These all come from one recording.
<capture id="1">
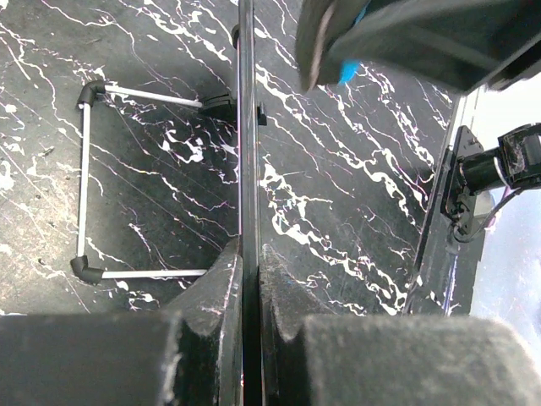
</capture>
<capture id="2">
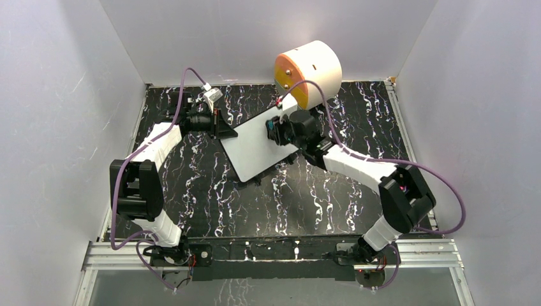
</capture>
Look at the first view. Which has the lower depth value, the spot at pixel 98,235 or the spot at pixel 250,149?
spot at pixel 250,149
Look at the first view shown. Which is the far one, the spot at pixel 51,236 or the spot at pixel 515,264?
spot at pixel 515,264
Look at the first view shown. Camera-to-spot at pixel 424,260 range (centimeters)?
50.2
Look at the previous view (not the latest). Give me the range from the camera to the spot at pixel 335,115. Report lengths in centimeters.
46.7
